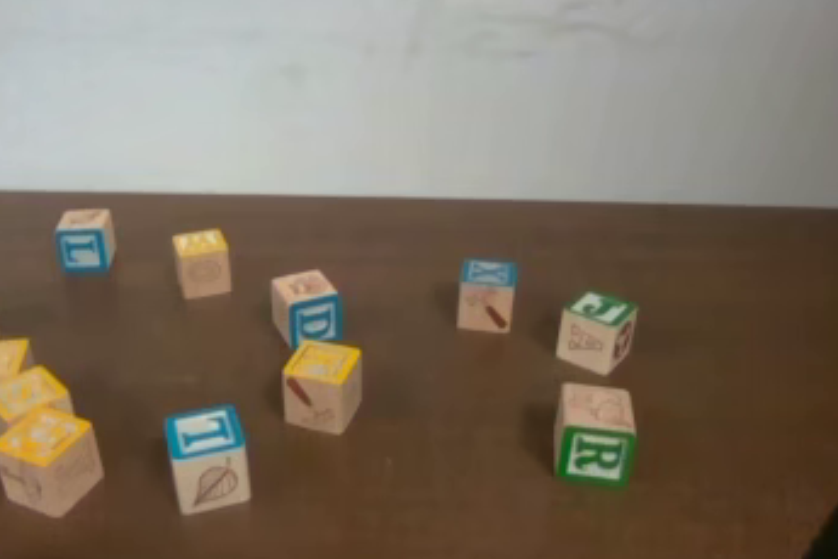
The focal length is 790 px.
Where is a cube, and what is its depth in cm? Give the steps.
Location: (207, 453)
Opposite edges: (200, 412), (217, 508)
Apparent size = sqrt((217 - 200)**2 + (508 - 412)**2) = 97 px
Physical size ~ 4.1 cm
Depth = focal length * physical size / apparent size = 790 * 4.1 / 97 = 33.4 cm
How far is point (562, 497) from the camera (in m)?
0.34
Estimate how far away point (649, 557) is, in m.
0.31
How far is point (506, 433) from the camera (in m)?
0.38
